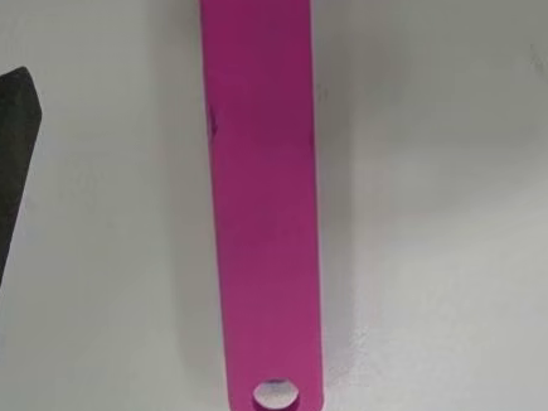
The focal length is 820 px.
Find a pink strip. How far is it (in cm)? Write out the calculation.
Pixel: (255, 97)
Endpoints: (205, 98), (314, 93)
Apparent span = √((314 − 205)² + (98 − 93)²) = 109 px
True span ≈ 2.0 cm
Distance = focal length × true span / apparent span = 820 × 2.0 / 109 = 15.0 cm
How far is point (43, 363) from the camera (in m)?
0.174
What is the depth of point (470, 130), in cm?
16.4
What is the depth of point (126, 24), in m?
0.155
